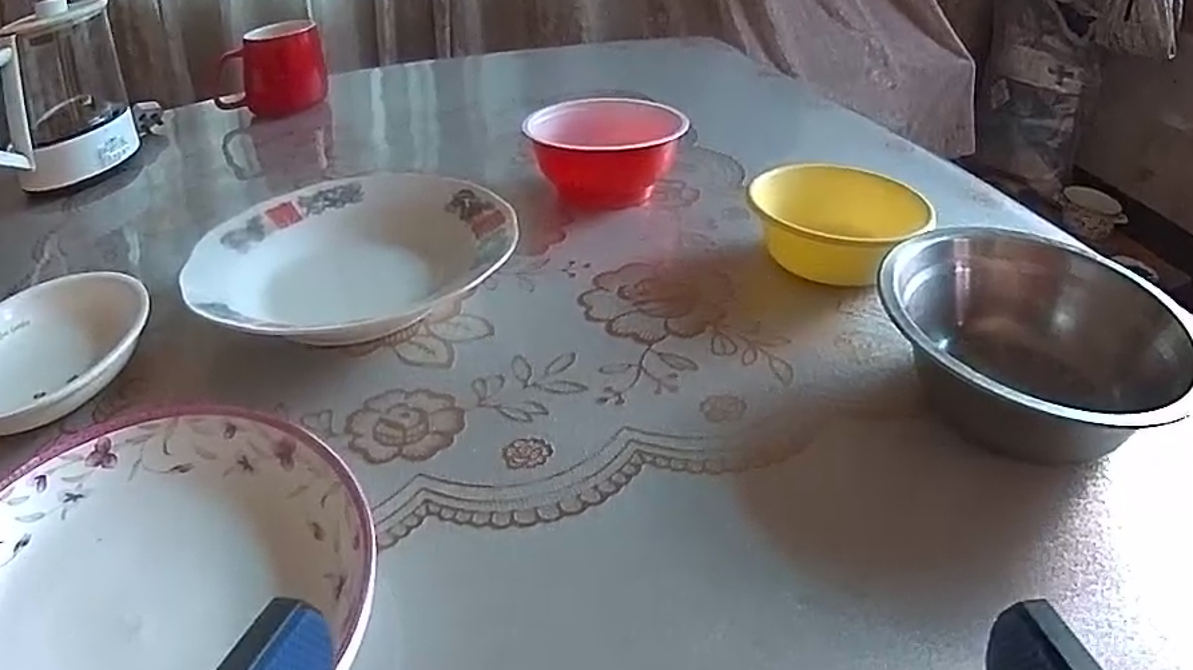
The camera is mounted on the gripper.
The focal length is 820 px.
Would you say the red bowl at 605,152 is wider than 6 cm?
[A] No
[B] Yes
[B] Yes

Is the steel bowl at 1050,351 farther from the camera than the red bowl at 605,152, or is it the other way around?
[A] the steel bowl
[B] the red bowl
[B] the red bowl

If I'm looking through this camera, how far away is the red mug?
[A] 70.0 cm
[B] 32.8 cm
[A] 70.0 cm

